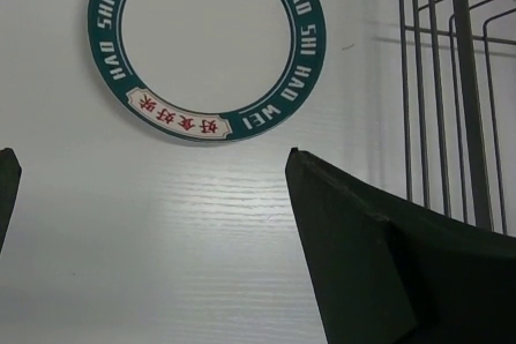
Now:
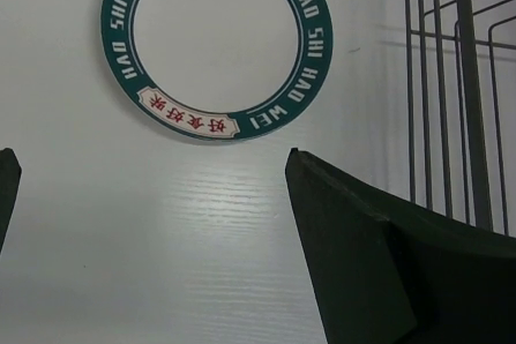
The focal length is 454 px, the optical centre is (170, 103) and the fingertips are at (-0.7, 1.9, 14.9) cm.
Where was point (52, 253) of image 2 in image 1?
[46, 258]
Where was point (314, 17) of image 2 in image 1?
[307, 14]
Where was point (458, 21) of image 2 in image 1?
[454, 16]
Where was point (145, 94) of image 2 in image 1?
[135, 95]
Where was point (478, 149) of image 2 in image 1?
[476, 146]
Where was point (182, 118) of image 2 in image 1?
[173, 119]
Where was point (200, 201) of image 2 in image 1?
[192, 204]
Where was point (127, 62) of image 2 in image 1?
[115, 63]
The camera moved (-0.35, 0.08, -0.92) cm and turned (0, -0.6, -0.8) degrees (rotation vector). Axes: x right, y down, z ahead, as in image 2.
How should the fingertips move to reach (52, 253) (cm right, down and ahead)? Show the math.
Match in image 1: (46, 258)
Lens distortion: small
With the camera's turn undone = (46, 258) rotated by (0, 0.6, 0.8) degrees = (49, 256)
Disparity in x = 49 - 52 = -3 px, too small to triangulate
Estimated depth ≈ 30.9 cm
Right of the camera = (x - centre x) × depth / focal length = (52 - 170) × 30.9 / 454 = -8.0 cm
Down from the camera = (y - centre y) × depth / focal length = (253 - 103) × 30.9 / 454 = 10.2 cm
Offset = (right, down, depth) - fingertips = (-8.0, 10.2, 30.9) - (-0.7, 1.9, 14.9) = (-7.3, 8.3, 16.0) cm
Would closing now pinch that exact spot? no
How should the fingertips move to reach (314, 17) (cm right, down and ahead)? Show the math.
Match in image 1: (307, 14)
Lens distortion: small
With the camera's turn undone = (307, 14) rotated by (0, 0.6, 0.8) degrees = (313, 16)
Disparity in x = 313 - 314 = -1 px, too small to triangulate
Estimated depth ≈ 36.2 cm
Right of the camera = (x - centre x) × depth / focal length = (314 - 170) × 36.2 / 454 = 11.5 cm
Down from the camera = (y - centre y) × depth / focal length = (17 - 103) × 36.2 / 454 = -6.9 cm
Offset = (right, down, depth) - fingertips = (11.5, -6.9, 36.2) - (-0.7, 1.9, 14.9) = (12.2, -8.8, 21.3) cm
Would closing now pinch that exact spot? no
